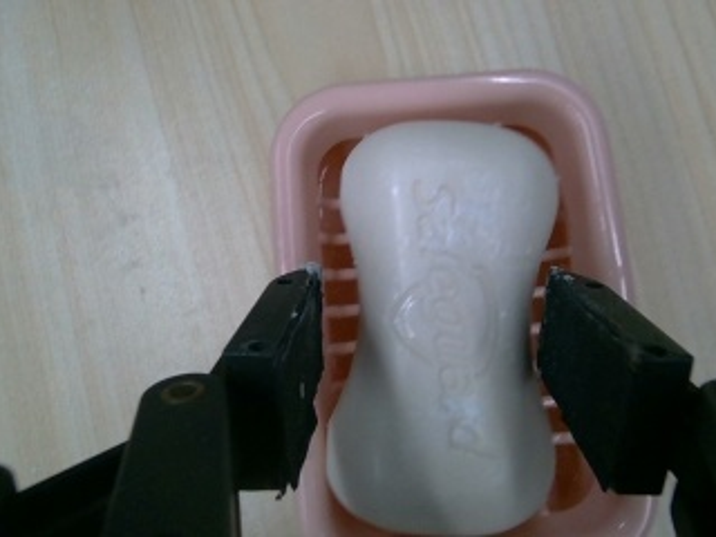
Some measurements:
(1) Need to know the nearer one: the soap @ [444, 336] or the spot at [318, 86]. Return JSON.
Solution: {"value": "soap @ [444, 336]"}
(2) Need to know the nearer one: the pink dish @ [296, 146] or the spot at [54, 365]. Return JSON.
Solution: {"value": "pink dish @ [296, 146]"}
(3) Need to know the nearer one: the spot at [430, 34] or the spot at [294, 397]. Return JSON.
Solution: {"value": "spot at [294, 397]"}
